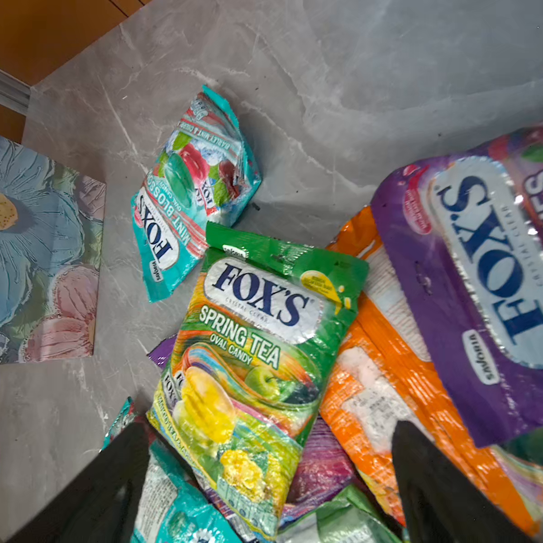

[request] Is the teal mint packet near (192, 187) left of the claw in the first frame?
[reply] Yes
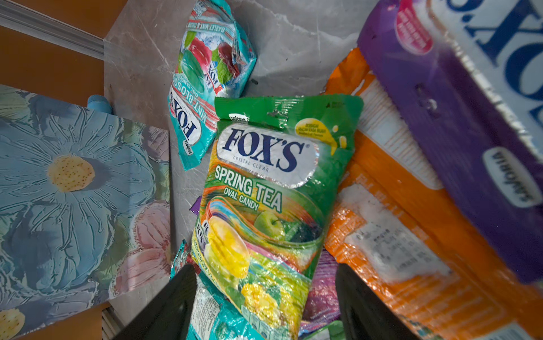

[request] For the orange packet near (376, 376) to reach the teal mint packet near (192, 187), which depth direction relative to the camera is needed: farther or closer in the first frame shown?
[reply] farther
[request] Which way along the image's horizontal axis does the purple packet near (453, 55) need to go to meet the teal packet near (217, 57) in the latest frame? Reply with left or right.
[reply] left
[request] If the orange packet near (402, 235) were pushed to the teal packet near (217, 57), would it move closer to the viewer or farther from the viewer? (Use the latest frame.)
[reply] farther
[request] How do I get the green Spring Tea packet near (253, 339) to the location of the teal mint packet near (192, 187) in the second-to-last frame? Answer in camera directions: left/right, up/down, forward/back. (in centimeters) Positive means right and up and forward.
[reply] -5.8, 10.8, 7.8
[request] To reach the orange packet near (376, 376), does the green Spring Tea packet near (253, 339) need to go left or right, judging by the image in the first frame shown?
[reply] right
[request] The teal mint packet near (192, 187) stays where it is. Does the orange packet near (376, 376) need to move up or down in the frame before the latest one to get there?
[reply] up
